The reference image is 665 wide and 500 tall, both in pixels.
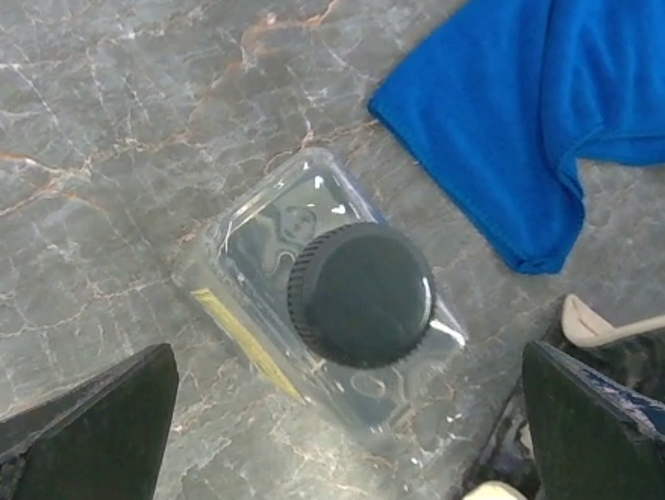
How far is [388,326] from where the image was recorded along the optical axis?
0.449 ft

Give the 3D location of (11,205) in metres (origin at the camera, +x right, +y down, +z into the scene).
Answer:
(-0.149, -0.021, 0.280)

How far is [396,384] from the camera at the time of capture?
0.157m

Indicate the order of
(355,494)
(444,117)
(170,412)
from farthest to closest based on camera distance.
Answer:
(444,117)
(355,494)
(170,412)

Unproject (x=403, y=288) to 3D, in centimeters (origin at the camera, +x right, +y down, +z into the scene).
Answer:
(1.7, 0.9, 13.8)

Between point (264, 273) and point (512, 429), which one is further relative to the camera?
point (512, 429)

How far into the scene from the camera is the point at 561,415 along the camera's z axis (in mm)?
116

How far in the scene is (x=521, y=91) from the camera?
0.358 metres

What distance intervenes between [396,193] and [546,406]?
0.734ft

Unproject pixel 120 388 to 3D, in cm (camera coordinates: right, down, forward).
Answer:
(-4.1, 2.7, 11.4)

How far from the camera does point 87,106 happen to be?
29.4 centimetres

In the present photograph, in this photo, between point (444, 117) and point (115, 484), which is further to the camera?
point (444, 117)

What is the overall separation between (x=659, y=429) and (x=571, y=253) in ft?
1.003

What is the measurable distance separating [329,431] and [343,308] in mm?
200

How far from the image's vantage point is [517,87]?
14.12 inches

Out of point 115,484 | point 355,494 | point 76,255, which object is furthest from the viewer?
point 355,494

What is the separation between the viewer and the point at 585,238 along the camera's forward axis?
37.7 centimetres

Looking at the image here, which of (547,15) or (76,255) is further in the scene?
(547,15)

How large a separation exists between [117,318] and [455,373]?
18.8 cm

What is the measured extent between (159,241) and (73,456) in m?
0.211

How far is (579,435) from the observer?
0.351ft

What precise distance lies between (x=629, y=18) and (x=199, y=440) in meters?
0.372

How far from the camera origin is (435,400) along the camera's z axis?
1.101 ft
